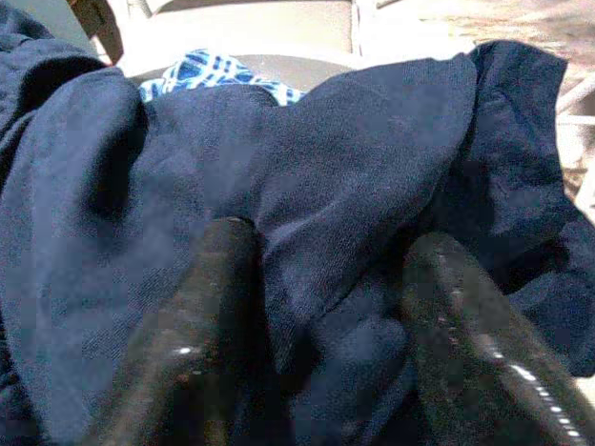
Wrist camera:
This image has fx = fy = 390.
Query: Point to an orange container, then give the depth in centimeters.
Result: orange container not found
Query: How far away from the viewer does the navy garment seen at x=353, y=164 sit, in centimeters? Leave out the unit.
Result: 9.4
